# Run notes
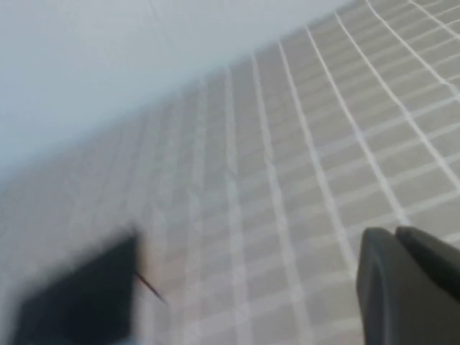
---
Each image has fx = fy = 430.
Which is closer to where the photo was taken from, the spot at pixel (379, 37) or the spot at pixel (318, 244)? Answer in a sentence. That's the spot at pixel (318, 244).
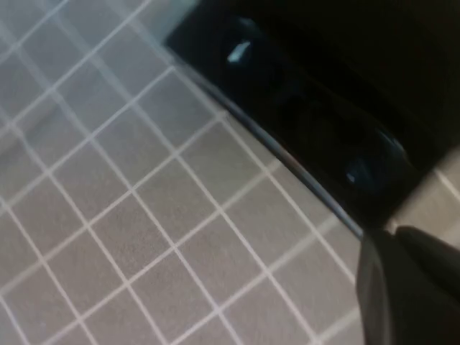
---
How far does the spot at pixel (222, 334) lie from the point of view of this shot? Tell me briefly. About 0.29 meters.
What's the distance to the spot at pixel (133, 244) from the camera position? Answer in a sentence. That's 0.30 meters.
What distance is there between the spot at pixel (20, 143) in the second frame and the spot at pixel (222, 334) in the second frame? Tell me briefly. approx 0.20 meters
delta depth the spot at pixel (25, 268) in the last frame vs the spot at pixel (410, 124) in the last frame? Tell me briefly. Something like 0.07 meters.
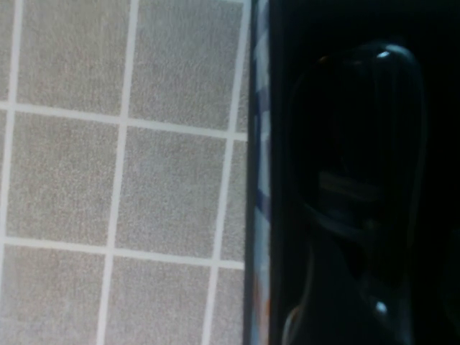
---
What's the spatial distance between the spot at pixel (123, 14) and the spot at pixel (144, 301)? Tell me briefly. About 0.11 meters apart.
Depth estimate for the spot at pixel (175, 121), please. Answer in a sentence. The depth is 0.17 meters.
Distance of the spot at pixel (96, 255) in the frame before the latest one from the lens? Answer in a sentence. It's about 0.31 meters away.
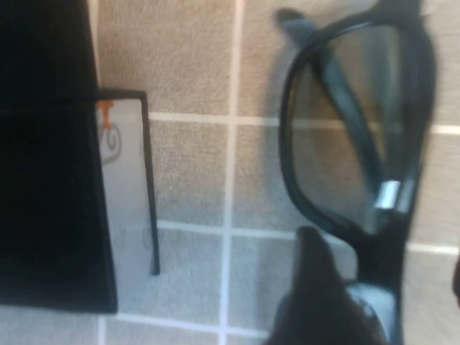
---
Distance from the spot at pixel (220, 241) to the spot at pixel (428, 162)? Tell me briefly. Best guess: 0.08 meters.
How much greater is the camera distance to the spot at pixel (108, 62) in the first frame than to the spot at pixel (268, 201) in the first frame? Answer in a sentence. Depth difference is 0.35 meters.
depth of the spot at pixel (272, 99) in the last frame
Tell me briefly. Roughly 0.15 meters from the viewpoint.
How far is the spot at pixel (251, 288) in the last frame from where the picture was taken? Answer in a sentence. The spot at pixel (251, 288) in the last frame sits about 0.17 meters away.
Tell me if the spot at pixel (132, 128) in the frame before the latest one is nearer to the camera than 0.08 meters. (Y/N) N.
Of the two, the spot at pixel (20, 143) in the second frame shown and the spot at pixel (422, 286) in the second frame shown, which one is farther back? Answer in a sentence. The spot at pixel (20, 143) in the second frame shown is further away.
